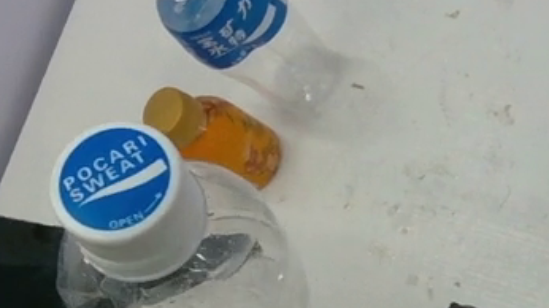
Looking at the blue-labelled bottle at (224, 11) and the blue-and-white bottle cap at (130, 207), which would measure shorter in length if you took a ruler to it? Return JSON.
Answer:
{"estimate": "blue-and-white bottle cap"}
Would getting the blue-and-white bottle cap at (130, 207) to the small orange bottle at (219, 135) involve moving it closer to the camera or farther from the camera? Return JSON.
Answer:
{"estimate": "farther"}
Going by the picture alone, is the blue-and-white bottle cap at (130, 207) up or down from the small orange bottle at (219, 135)? One word. Return JSON.
Answer:
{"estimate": "down"}
On screen, must the blue-and-white bottle cap at (130, 207) move down or up to reach the blue-labelled bottle at (224, 11)? Return JSON.
Answer:
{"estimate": "up"}
